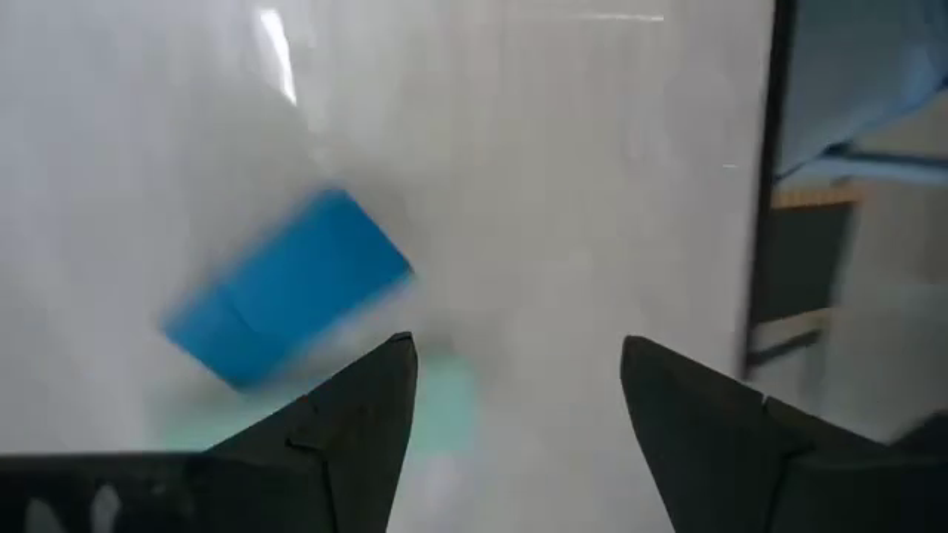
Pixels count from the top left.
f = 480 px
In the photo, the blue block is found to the left of the gripper.
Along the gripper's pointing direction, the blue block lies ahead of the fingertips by 2.6 cm.
